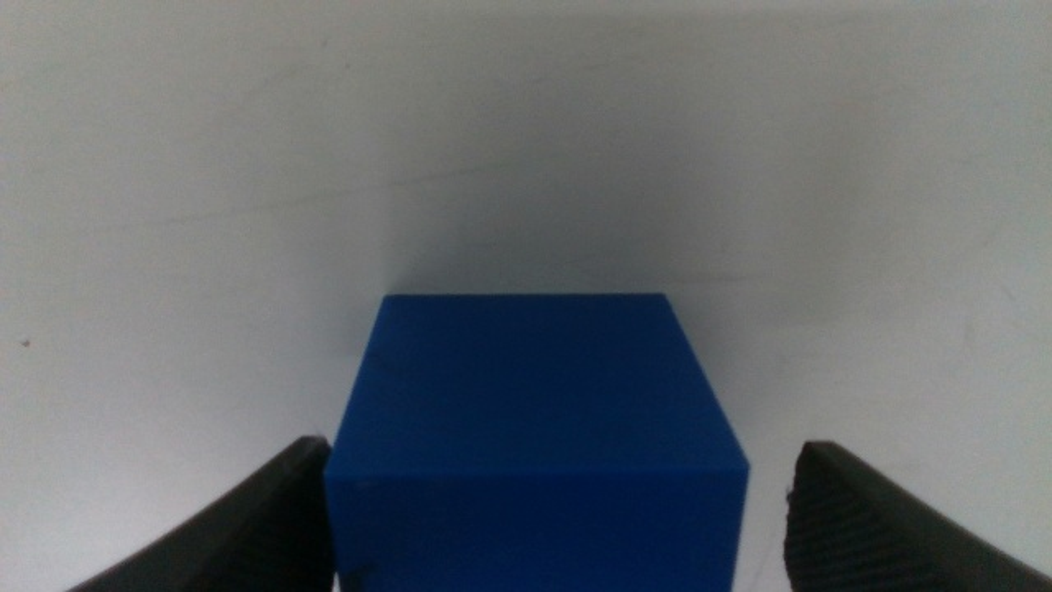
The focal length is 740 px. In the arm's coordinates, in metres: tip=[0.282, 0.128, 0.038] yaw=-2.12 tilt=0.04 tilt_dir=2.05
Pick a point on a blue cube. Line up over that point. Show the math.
Blue cube: pixel (535, 436)
Spot straight below the gripper: (567, 492)
Offset right in the image ~ -0.006 m
Offset up in the image ~ 0.017 m
Image right, in the arm's axes = (cos(yaw), sin(yaw)) = (cos(-2.12), sin(-2.12)) = (-0.522, -0.853)
Image up, in the arm's axes = (-sin(yaw), cos(yaw)) = (0.853, -0.522)
Move = offset right * image right + offset up * image up = -0.006 * (-0.522, -0.853) + 0.017 * (0.853, -0.522) = (0.018, -0.004) m
New position = tip + move = (0.282, 0.128) + (0.018, -0.004) = (0.300, 0.124) m
Length of the move = sqrt(0.018**2 + (-0.004)**2) = 0.018 m
Already lined up (within 0.02 m)? 0.018 < 0.02, so yes
